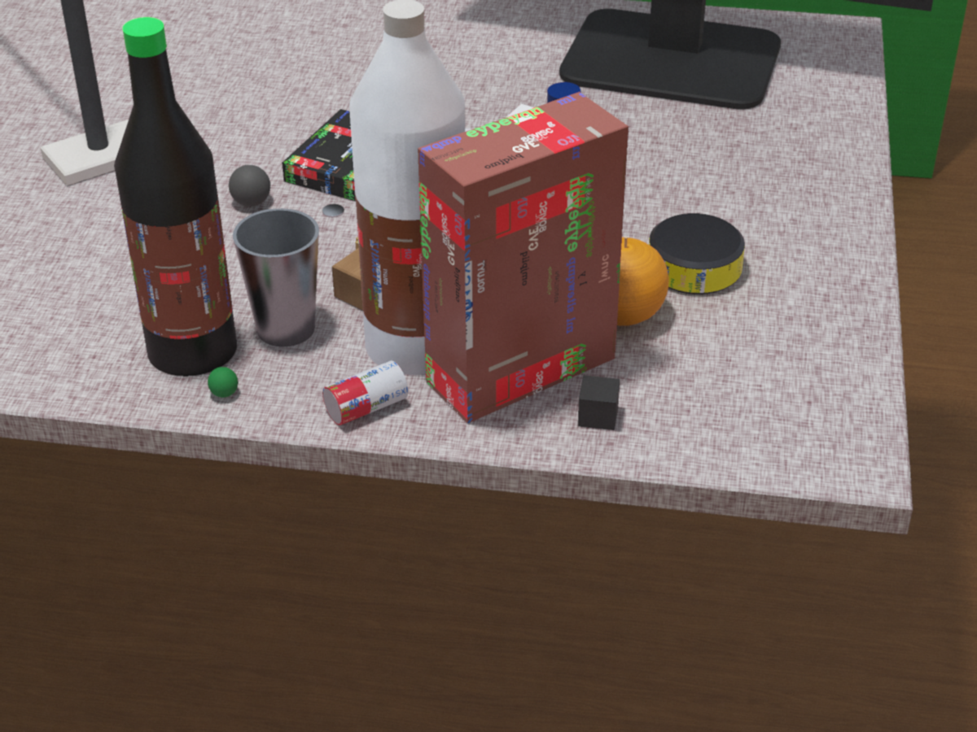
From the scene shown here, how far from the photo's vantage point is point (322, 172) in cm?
154.1

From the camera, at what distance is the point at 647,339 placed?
1377 millimetres

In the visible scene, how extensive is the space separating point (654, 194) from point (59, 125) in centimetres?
61.4

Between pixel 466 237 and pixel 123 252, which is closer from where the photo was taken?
pixel 466 237

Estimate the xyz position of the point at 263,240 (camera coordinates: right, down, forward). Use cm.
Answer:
(-19.0, -10.6, 136.1)

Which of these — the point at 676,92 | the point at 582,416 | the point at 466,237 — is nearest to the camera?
the point at 466,237

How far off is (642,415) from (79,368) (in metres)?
0.47

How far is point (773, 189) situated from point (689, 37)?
0.873 feet

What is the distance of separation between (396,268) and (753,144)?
1.666 ft

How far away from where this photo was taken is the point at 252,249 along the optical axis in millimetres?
1357

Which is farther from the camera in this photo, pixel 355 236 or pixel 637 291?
pixel 355 236

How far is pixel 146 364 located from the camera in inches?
53.24

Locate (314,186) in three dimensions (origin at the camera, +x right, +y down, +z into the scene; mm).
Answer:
(-168, -173, 1555)

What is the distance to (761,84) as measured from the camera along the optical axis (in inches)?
66.72

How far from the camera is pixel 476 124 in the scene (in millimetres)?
1654

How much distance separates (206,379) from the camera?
133.7 centimetres

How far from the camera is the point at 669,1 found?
1.72 meters
